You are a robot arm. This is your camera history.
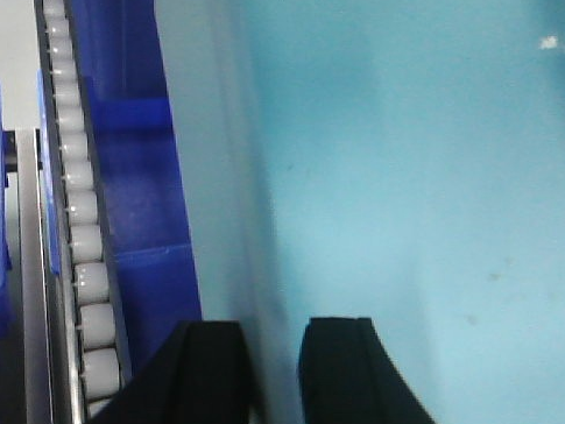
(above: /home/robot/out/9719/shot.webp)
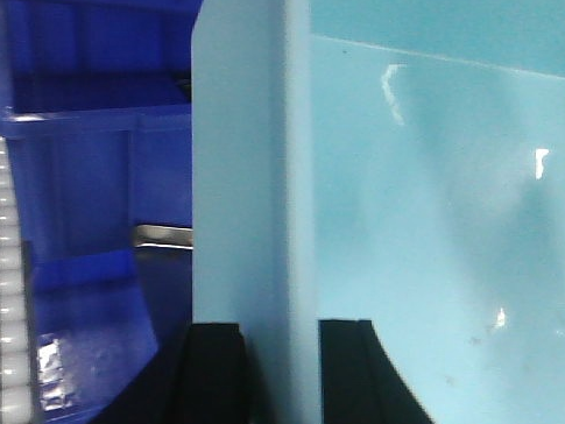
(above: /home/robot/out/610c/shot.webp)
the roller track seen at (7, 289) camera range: 0.549 m
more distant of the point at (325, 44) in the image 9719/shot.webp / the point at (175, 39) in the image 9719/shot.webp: The point at (325, 44) in the image 9719/shot.webp
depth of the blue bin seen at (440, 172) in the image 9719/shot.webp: 0.218 m
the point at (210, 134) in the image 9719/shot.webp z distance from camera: 0.139 m
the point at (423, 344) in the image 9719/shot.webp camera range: 0.206 m
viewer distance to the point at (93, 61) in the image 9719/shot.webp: 0.569 m
